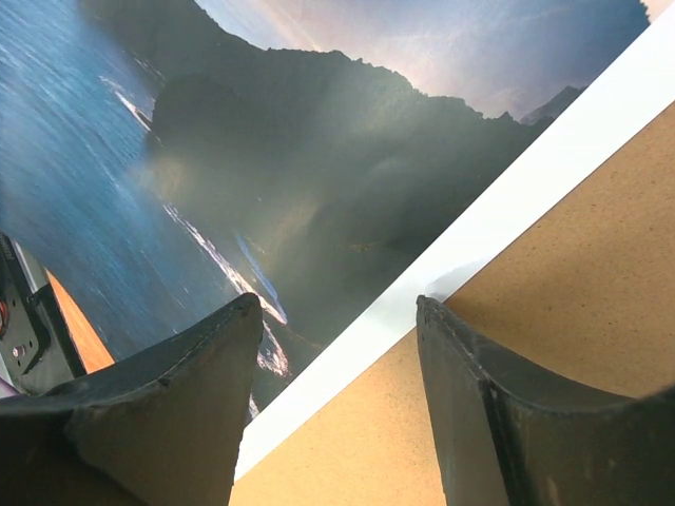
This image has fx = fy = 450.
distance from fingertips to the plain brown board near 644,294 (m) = 0.086
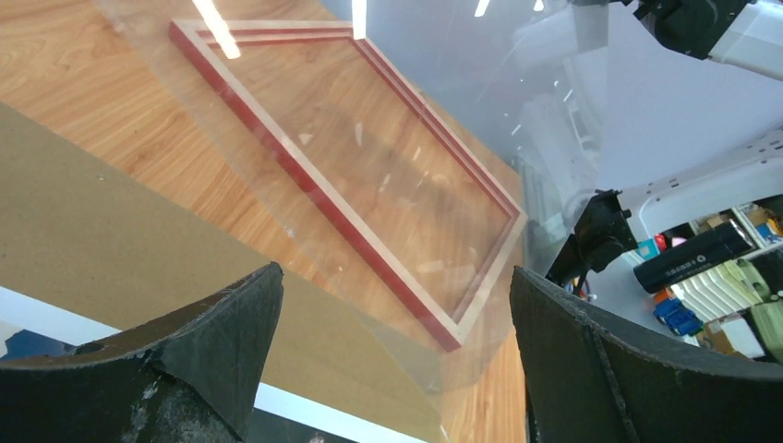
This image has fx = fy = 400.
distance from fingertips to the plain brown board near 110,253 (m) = 0.197
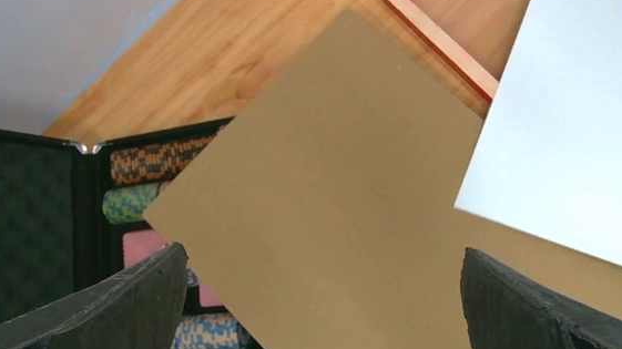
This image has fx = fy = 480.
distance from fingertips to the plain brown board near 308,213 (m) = 0.322
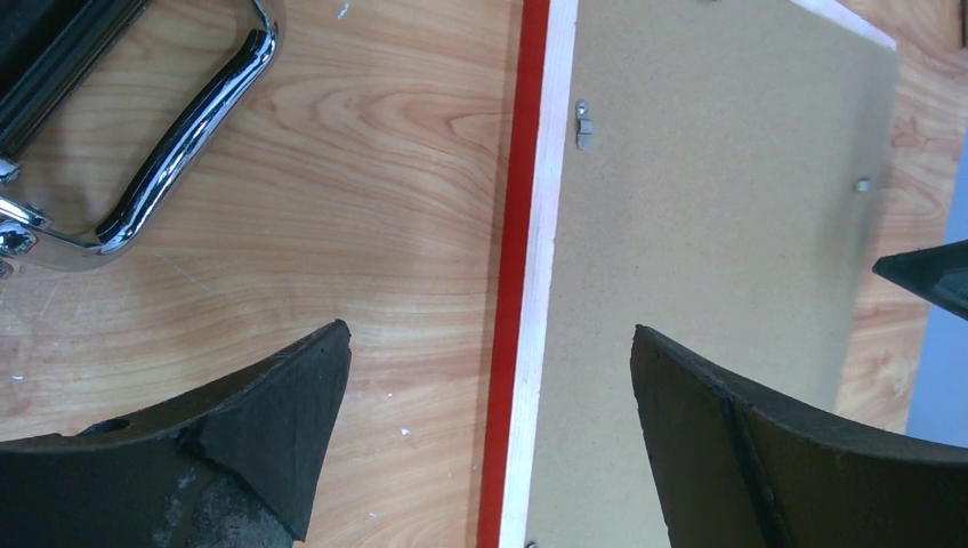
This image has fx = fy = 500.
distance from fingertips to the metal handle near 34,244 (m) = 0.122
